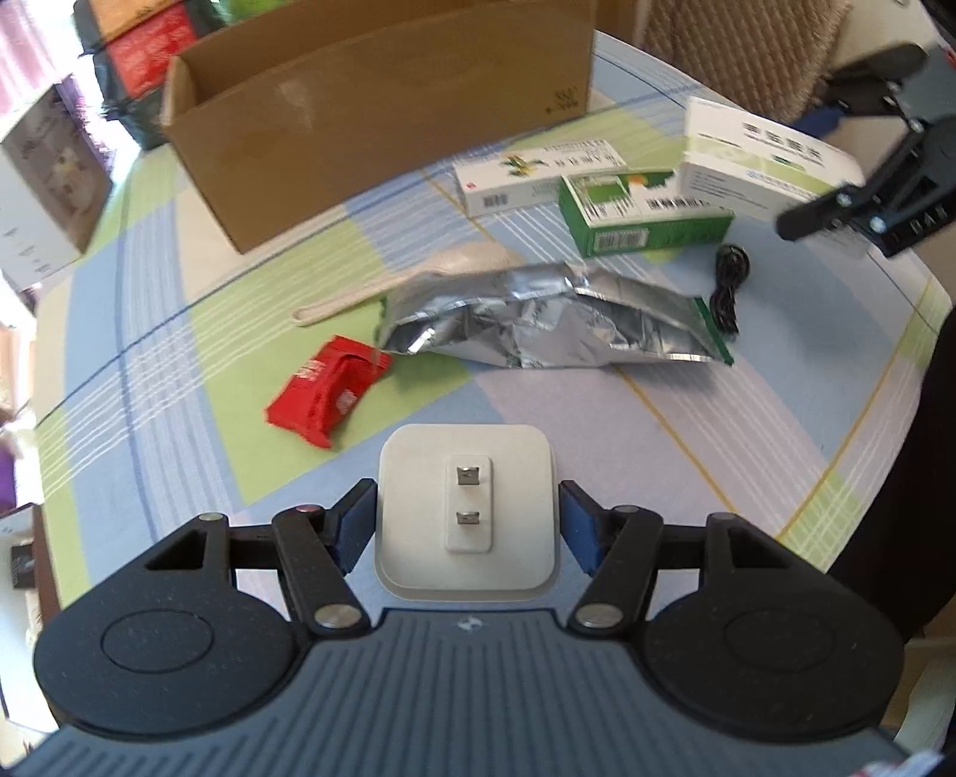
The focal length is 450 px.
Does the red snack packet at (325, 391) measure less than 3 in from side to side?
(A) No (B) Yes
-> (B) Yes
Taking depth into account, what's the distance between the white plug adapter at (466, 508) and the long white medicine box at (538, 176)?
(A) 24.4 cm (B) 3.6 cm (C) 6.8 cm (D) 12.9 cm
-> (A) 24.4 cm
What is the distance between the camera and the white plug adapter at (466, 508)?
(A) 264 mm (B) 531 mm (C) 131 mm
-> (C) 131 mm
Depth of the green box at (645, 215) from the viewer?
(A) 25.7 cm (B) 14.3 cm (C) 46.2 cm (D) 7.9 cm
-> (A) 25.7 cm
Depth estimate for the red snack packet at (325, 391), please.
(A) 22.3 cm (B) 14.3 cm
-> (A) 22.3 cm
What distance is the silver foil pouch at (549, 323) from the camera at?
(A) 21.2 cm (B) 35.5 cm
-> (A) 21.2 cm
